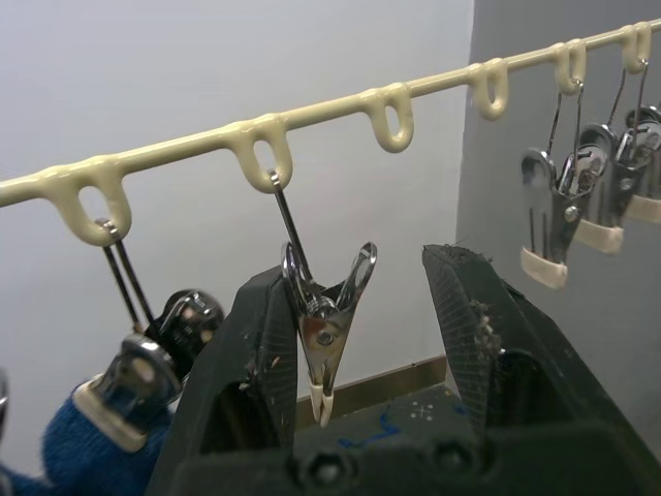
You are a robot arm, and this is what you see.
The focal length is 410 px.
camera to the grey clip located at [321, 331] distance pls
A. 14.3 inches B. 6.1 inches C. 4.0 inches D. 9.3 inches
C
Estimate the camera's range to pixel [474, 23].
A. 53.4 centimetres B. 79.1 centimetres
B
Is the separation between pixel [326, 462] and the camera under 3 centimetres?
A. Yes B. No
B
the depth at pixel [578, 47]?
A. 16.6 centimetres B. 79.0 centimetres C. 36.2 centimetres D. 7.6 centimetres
A
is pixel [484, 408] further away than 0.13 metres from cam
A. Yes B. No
B
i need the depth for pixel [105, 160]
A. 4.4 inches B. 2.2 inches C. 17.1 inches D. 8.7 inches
A
